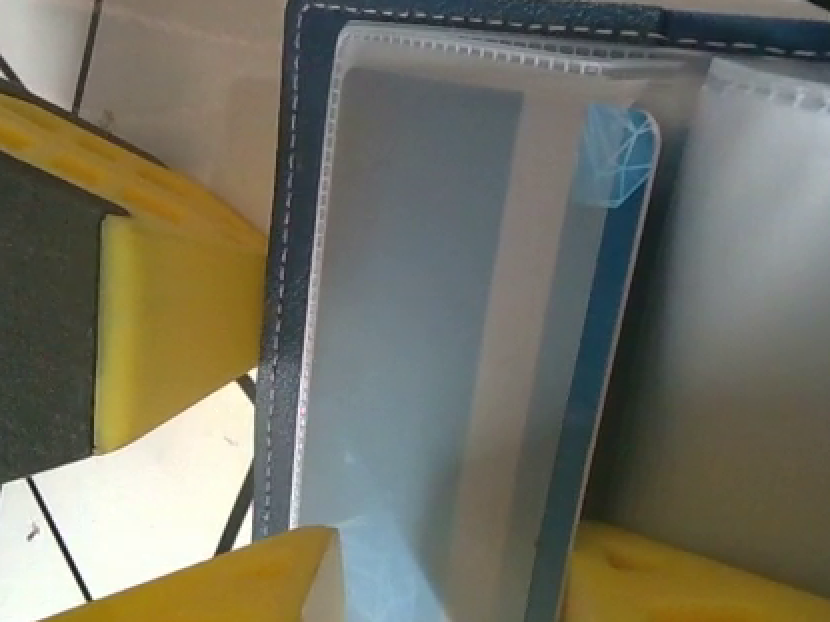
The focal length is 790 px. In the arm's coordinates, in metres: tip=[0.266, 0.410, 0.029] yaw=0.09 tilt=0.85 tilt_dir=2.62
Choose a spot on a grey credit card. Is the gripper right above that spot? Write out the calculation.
Grey credit card: at (429, 325)
Spot straight below the gripper: (459, 557)
Offset right in the image: about -0.004 m
Offset up in the image: about 0.027 m
Image right, in the arm's axes = (cos(yaw), sin(yaw)) = (cos(0.09), sin(0.09)) = (0.996, 0.090)
Image up, in the arm's axes = (-sin(yaw), cos(yaw)) = (-0.090, 0.996)
Move = offset right * image right + offset up * image up = -0.004 * (0.996, 0.090) + 0.027 * (-0.090, 0.996) = (-0.006, 0.027) m
Goal = tip + move = (0.266, 0.410) + (-0.006, 0.027) = (0.260, 0.437) m
Distance to move = sqrt((-0.006)^2 + 0.027^2) = 0.028 m
Lined up (within 0.02 m)? 0.028 >= 0.02, so no
